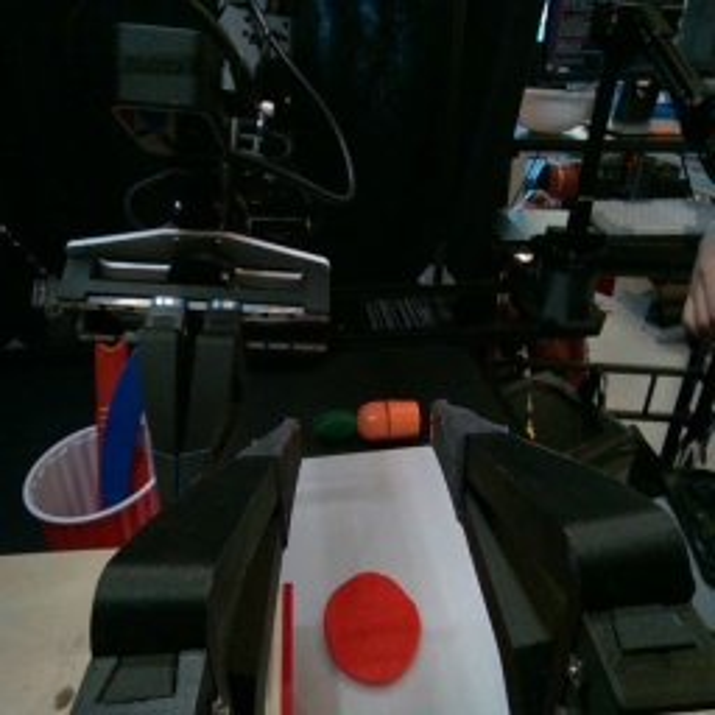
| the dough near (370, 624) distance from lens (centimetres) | 34.7 |
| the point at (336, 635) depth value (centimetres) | 34.2 |
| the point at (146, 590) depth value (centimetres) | 7.0 |
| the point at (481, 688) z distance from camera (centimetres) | 31.9 |
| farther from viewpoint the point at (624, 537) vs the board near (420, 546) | board near (420, 546) |
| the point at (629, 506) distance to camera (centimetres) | 7.8 |
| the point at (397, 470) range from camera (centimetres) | 49.6 |
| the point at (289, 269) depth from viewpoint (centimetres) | 25.1 |
